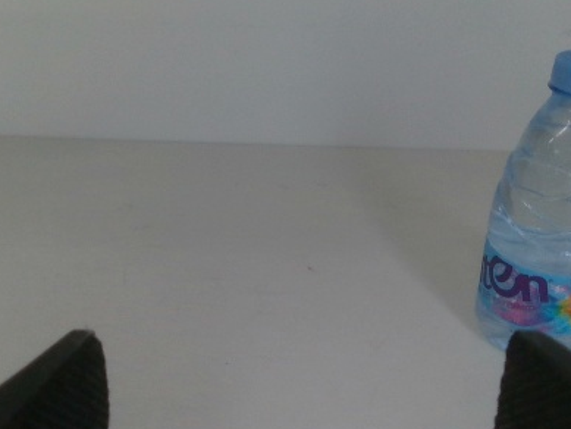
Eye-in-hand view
Compared with the fingertips, the bottle near 559,197 sits off to the side by 13 cm to the right.
Measured along the approach axis, the fingertips are short of the bottle near 559,197 by 20 cm.
